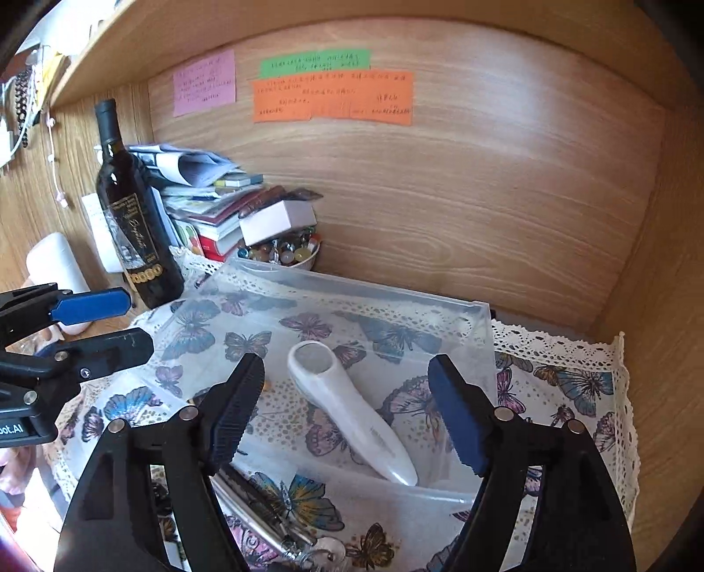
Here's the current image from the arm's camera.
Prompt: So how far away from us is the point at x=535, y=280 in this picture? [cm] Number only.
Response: 28.9

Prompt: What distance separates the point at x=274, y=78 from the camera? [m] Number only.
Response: 0.255

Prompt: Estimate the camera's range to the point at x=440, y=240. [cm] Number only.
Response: 31.6

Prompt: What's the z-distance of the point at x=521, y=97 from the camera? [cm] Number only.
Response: 17.7

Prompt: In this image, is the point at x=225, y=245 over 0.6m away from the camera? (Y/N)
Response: N

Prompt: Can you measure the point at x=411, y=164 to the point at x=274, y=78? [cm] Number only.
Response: 20.6

